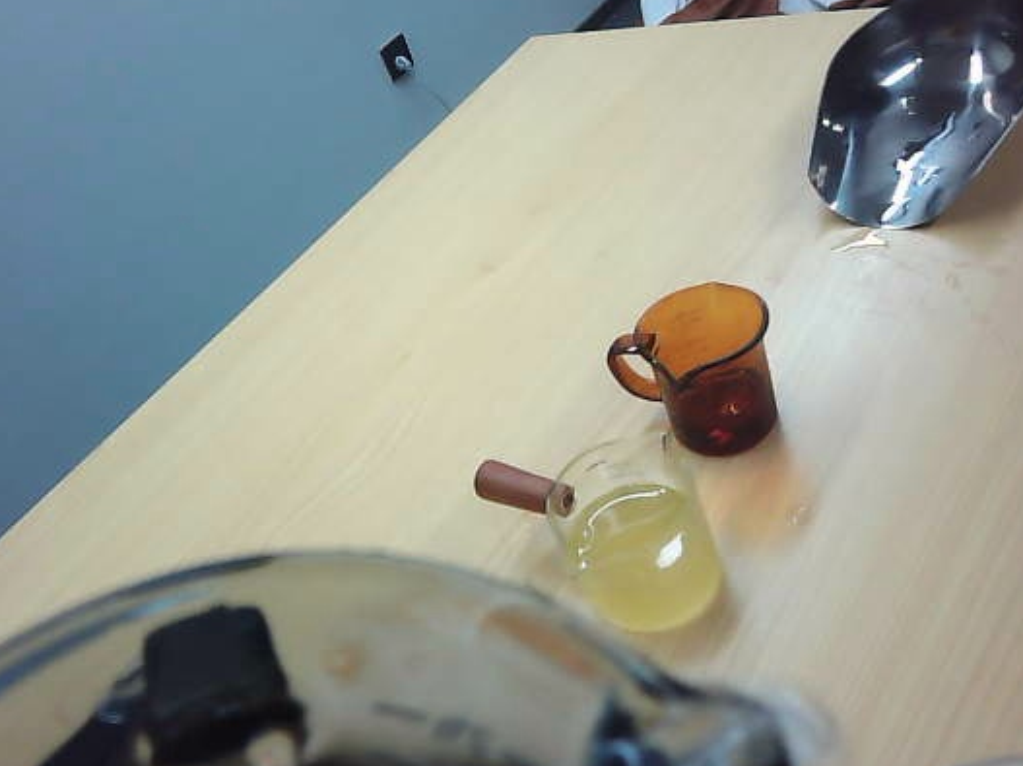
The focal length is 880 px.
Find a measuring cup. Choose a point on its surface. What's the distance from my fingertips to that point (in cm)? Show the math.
Where the fingertips would meet: pixel (357, 710), depth: about 9.5 cm
Measuring cup: pixel (701, 334), depth: about 42.0 cm
Ahead = object depth - fingertip depth = 42.0 - 9.5 = 32.5 cm
Right of the fingertips: about 13.2 cm
Down from the fingertips: about -4.9 cm
Straight-line distance = sqrt(ahead^2 + right^2 + down^2) = sqrt(32.5^2 + 13.2^2 + (-4.9)^2) = 35.4 cm
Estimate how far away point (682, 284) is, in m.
0.518
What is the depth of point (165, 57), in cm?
170.0
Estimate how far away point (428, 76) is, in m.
2.228
